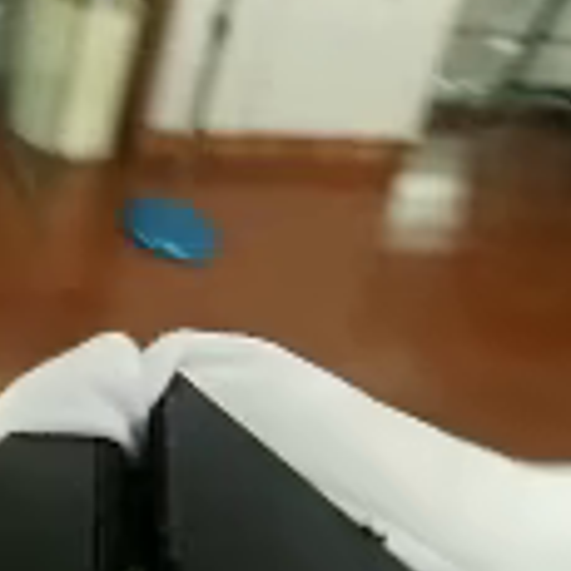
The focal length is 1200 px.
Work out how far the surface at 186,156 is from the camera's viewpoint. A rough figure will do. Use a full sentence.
The camera is separated from the surface at 186,156 by 62in.
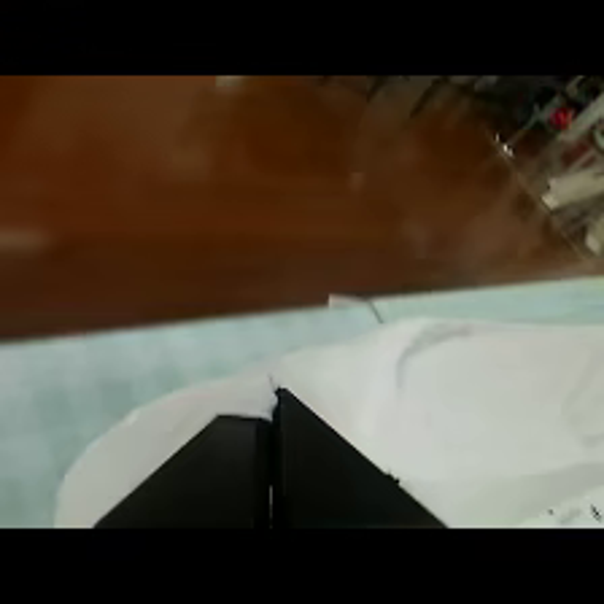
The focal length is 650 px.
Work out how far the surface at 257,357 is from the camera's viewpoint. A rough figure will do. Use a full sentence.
The camera is separated from the surface at 257,357 by 34in.
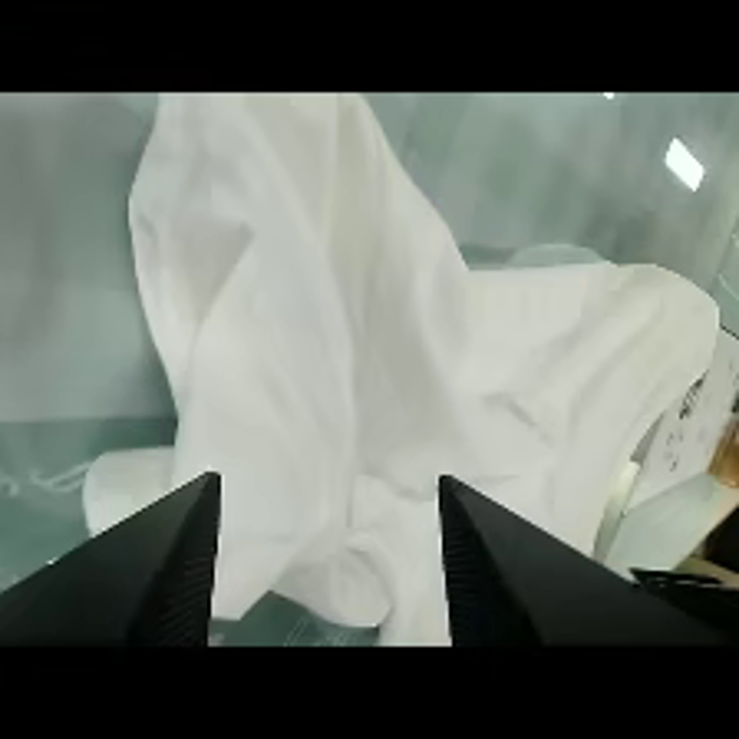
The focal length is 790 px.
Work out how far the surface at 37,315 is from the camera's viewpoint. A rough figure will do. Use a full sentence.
The camera is separated from the surface at 37,315 by 9in.
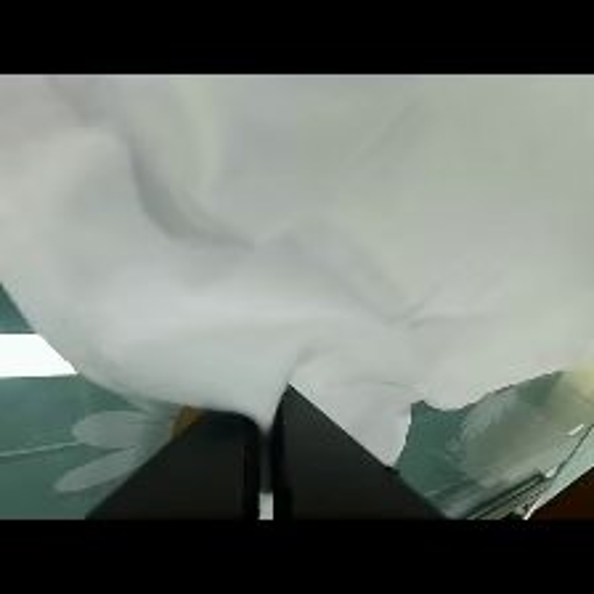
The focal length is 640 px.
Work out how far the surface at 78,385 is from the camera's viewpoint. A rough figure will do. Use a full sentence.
The camera is separated from the surface at 78,385 by 7in.
